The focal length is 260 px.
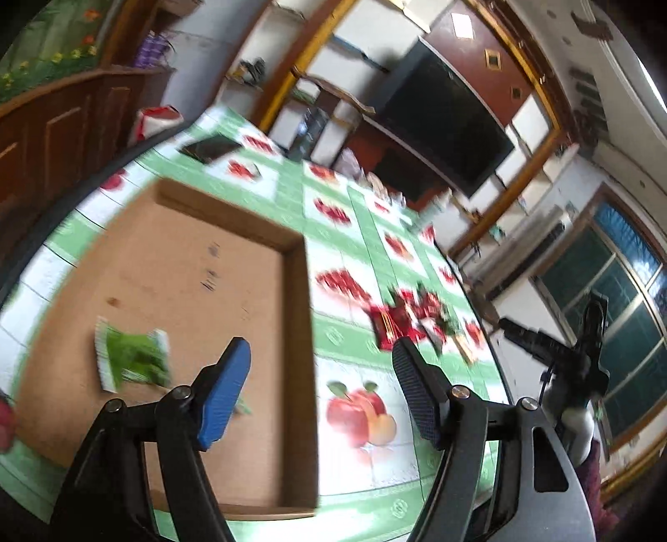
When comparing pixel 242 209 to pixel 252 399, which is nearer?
pixel 252 399

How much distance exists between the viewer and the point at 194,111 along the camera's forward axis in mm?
1262

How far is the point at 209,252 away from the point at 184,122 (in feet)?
1.38

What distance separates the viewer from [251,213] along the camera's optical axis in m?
0.29

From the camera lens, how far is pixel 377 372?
27.8 centimetres

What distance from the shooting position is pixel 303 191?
0.51 m

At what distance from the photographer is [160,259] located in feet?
0.72

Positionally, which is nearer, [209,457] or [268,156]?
[209,457]

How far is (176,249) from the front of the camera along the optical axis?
0.785 feet

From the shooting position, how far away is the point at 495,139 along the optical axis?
145.4 centimetres

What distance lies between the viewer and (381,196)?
742mm

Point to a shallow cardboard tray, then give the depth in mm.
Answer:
(296, 317), 248 mm

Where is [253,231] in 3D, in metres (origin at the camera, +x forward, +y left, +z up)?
(0.306, 0.083, 0.052)

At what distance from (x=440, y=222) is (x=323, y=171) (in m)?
1.89

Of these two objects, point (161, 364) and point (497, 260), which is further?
point (497, 260)

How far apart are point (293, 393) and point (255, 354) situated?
48mm

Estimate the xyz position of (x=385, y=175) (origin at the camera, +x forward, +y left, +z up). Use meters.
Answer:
(1.773, -0.477, 0.727)

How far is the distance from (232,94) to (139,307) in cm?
153.5
